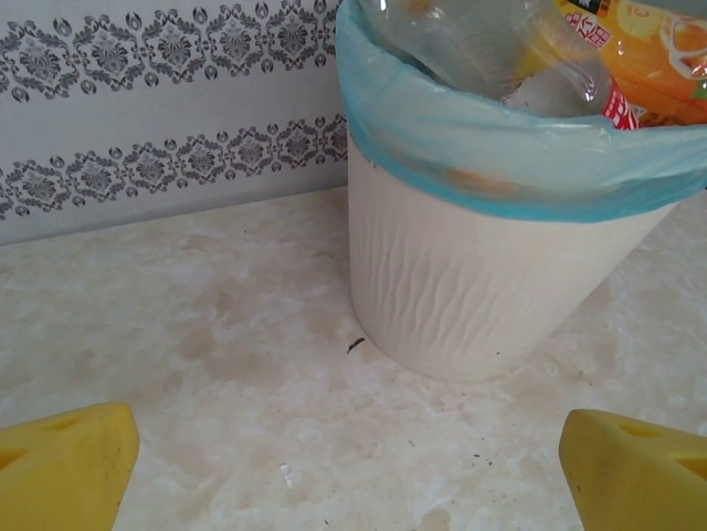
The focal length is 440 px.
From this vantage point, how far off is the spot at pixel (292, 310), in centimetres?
Roughly 47.9cm
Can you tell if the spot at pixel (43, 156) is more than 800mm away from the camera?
Nope
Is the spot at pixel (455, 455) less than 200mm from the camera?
Nope
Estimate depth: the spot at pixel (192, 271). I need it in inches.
Roughly 20.0in
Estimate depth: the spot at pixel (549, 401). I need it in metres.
Roughly 0.425m
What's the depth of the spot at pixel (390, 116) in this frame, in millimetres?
Roughly 228mm
